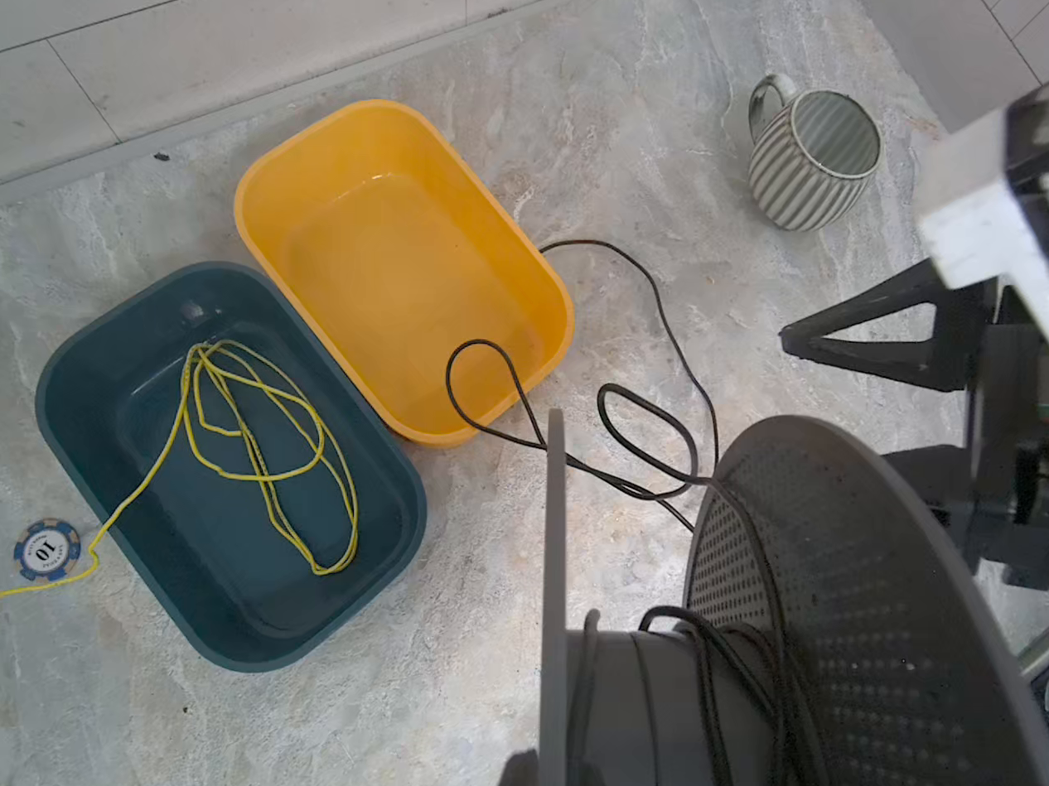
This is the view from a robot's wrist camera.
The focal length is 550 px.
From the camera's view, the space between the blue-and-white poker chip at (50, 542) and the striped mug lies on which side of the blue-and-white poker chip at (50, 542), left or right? right
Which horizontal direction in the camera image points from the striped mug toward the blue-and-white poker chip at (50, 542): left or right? left
